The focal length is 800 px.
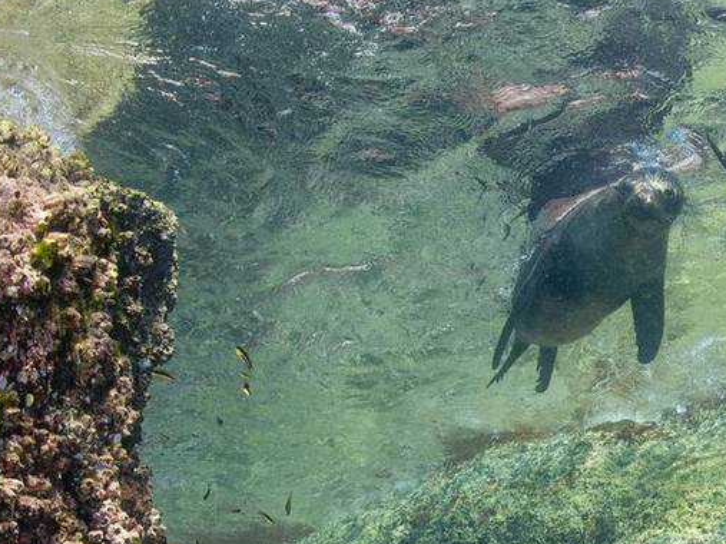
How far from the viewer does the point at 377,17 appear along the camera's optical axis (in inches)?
354

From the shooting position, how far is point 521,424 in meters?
21.1

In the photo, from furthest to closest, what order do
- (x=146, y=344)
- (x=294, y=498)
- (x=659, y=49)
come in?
(x=294, y=498) > (x=659, y=49) > (x=146, y=344)

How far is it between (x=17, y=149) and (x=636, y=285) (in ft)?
21.4

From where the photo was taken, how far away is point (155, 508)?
3.52 m

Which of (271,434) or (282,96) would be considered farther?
(271,434)

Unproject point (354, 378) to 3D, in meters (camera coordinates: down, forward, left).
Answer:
(2.48, 18.80, 0.15)

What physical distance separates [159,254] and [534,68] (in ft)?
22.7

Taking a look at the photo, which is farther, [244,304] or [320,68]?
[244,304]

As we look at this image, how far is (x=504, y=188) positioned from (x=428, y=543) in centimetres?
522

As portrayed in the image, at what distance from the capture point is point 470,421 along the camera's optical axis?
2111 centimetres

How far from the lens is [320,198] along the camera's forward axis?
1257cm

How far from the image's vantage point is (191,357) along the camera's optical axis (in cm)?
1743

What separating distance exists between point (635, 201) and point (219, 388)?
544 inches

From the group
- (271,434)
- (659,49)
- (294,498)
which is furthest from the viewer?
(294,498)

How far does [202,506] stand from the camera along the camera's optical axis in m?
28.0

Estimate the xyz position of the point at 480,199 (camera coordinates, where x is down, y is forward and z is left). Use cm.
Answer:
(-113, 1228, -184)

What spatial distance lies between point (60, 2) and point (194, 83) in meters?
1.75

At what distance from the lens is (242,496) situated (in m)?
27.5

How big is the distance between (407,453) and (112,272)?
20735mm

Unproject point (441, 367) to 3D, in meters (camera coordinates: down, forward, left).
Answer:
(2.16, 18.10, -1.82)

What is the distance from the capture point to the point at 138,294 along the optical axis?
3.76 m

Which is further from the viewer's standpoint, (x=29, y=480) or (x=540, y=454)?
(x=540, y=454)
